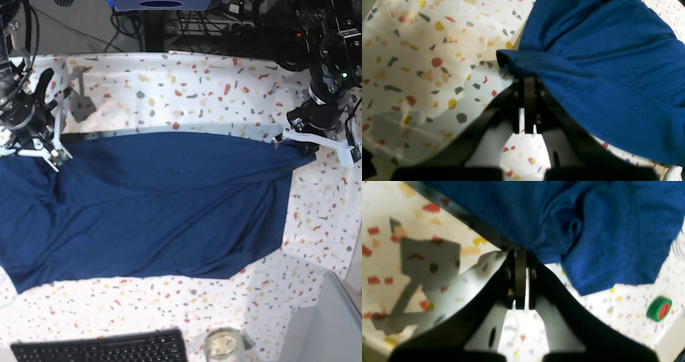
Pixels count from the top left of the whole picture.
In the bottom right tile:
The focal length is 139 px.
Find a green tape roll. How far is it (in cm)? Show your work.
Pixel: (659, 308)
Opposite edges: (653, 320), (664, 296)
Size in the image = √((664 - 653)² + (320 - 296)²) = 26 px
Real size ≈ 4.9 cm
Depth = focal length · real size / size in the image = 139 · 4.9 / 26 = 26.2 cm
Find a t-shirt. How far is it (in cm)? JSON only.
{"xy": [589, 231], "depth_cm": 14.3}
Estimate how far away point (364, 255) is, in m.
0.10
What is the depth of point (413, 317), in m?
0.13
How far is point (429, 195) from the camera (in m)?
0.11
